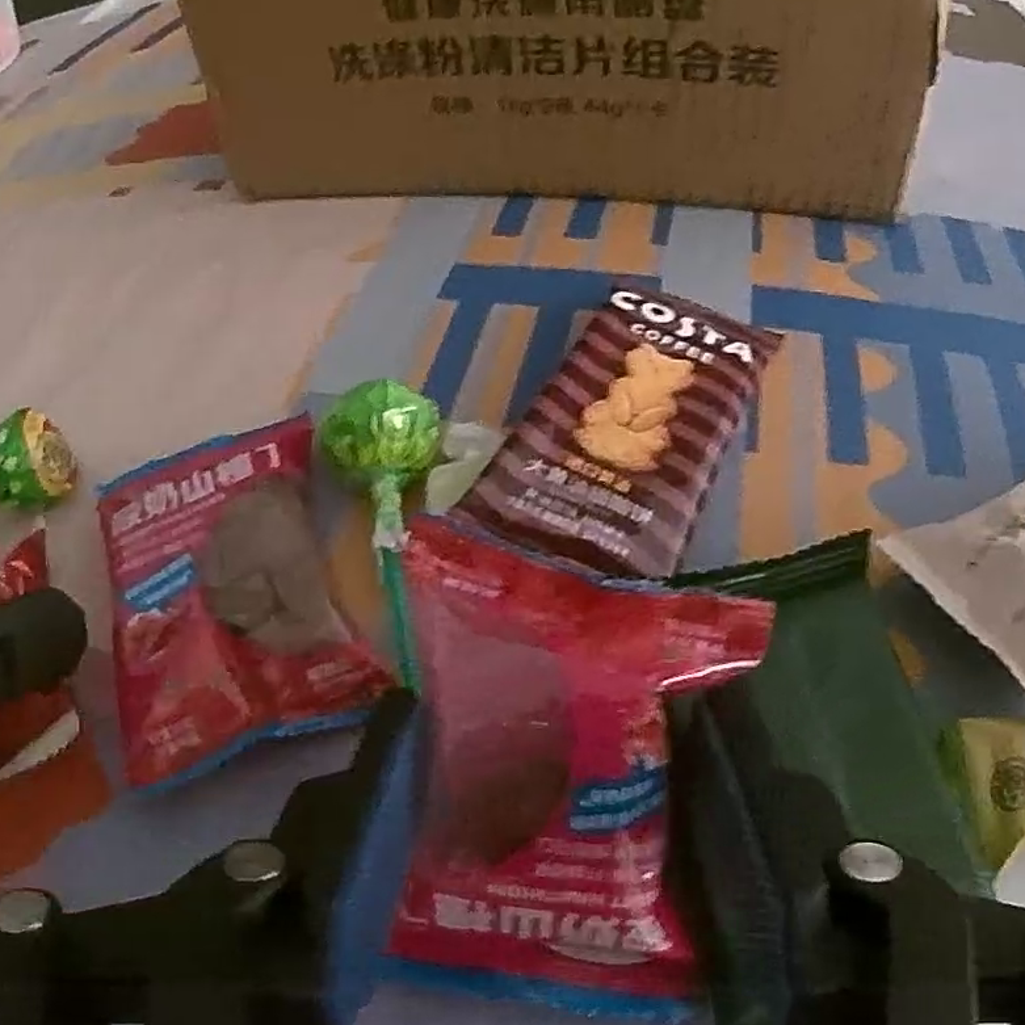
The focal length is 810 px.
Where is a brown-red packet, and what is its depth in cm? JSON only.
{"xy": [601, 478], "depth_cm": 15.9}
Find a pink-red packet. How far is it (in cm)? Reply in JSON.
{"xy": [550, 667], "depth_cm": 11.0}
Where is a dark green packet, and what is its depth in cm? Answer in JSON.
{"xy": [835, 714], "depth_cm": 12.6}
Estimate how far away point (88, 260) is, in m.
0.257
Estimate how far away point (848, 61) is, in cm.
18.7
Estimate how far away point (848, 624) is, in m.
0.136
